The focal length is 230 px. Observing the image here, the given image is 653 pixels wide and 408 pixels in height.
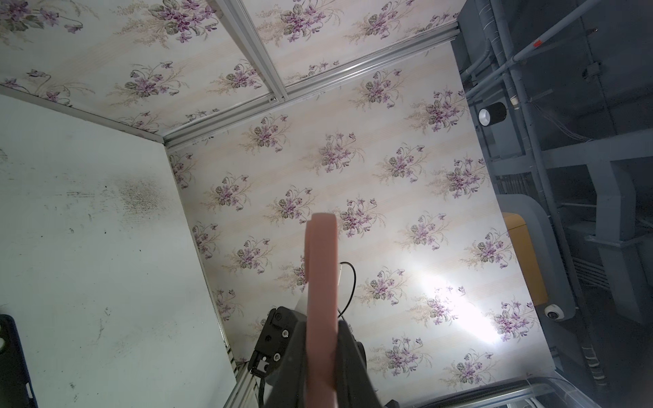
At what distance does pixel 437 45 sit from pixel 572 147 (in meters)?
1.877

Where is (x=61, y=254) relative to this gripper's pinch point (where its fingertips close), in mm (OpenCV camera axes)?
(-418, 29, 273)

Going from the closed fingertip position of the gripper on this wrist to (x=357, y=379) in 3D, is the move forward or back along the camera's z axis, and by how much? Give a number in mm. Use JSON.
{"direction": "back", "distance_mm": 31}

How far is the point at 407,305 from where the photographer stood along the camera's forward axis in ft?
2.473

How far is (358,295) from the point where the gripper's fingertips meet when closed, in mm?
722

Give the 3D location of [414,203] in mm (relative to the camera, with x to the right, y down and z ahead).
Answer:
(300, 8, 747)

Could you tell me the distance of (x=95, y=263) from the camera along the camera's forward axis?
0.411 metres

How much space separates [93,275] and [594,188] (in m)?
3.085

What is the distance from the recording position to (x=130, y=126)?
0.606m

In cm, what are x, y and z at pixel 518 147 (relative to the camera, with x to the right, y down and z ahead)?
(188.5, -47.9, 219.4)

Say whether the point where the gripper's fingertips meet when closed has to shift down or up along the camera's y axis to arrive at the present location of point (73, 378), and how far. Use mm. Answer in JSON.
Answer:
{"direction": "down", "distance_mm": 194}

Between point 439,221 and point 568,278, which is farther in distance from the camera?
point 568,278

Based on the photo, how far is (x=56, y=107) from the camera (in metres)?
0.439

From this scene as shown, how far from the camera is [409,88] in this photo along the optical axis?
2.390 feet

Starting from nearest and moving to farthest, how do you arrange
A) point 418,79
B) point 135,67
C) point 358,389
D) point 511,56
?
point 358,389, point 135,67, point 418,79, point 511,56

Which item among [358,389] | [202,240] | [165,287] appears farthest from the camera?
[202,240]

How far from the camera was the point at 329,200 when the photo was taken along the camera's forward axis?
758mm

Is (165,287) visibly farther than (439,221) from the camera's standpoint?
No

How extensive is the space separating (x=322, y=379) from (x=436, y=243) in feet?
2.534

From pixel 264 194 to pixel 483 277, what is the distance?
75.4 centimetres

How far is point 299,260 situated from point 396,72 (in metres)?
0.649

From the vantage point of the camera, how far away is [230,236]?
77.4 cm

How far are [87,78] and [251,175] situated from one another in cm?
41.4

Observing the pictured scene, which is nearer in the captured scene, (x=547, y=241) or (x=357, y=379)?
(x=357, y=379)

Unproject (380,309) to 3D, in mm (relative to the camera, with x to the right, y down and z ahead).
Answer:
(195, 336, 759)

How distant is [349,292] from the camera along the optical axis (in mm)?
763

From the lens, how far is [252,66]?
0.581 m
